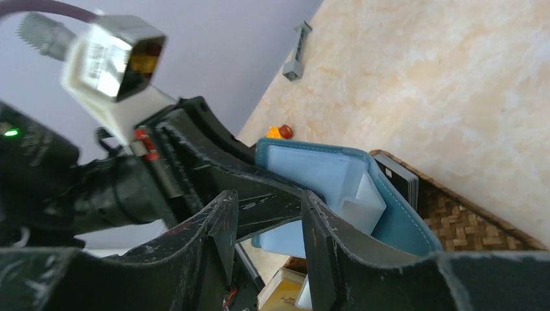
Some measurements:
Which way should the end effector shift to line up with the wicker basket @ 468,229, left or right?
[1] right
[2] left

1

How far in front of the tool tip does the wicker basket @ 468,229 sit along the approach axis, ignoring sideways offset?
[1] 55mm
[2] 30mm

1

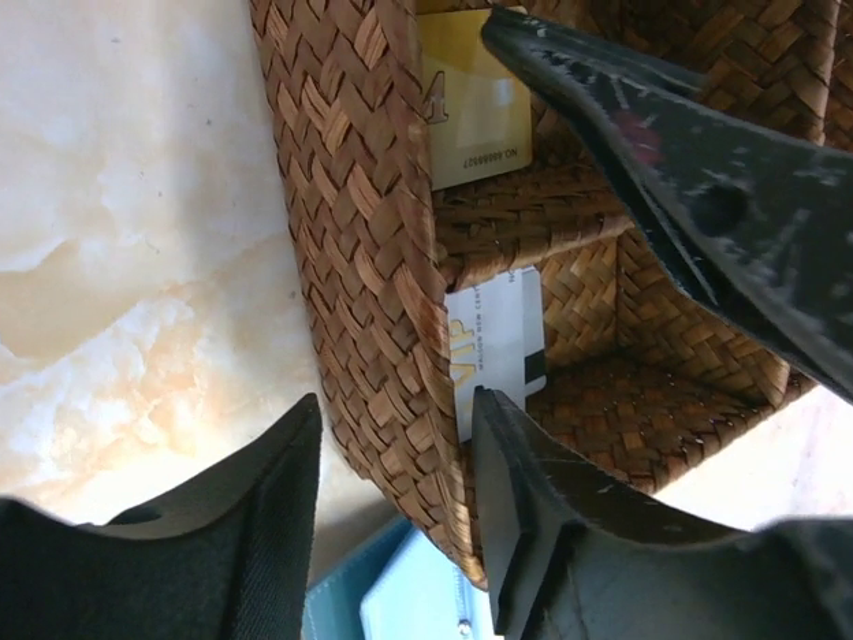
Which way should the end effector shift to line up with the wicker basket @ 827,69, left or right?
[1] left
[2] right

2

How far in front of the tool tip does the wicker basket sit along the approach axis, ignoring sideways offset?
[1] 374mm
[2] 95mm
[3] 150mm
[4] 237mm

2

